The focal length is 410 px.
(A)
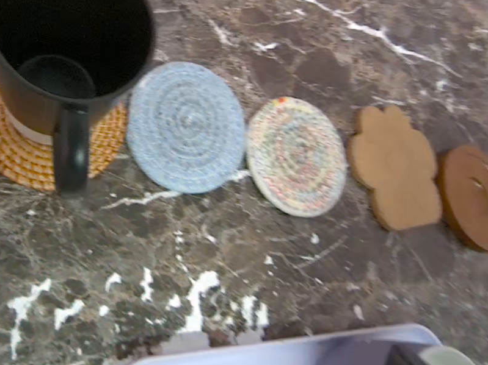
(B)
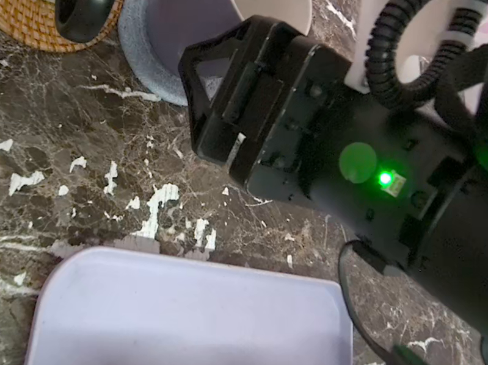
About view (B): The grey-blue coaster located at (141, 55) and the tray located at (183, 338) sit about 7.4 in from each other.
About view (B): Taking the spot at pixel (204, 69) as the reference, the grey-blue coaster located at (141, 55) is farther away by 2.2 in.
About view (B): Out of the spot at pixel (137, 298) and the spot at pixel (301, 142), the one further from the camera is the spot at pixel (137, 298).
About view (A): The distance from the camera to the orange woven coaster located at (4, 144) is 10.0 in.
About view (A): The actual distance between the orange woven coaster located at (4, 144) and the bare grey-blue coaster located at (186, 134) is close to 5.3 in.
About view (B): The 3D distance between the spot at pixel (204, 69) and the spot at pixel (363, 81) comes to 3.4 in.
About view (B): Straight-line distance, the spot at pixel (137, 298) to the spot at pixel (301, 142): 6.0 in.
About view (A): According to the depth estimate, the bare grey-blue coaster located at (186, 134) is 12.9 in from the camera.
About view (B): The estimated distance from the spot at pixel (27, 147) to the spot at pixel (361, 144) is 7.1 in.
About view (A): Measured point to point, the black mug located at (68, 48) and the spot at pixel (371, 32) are 14.2 in apart.
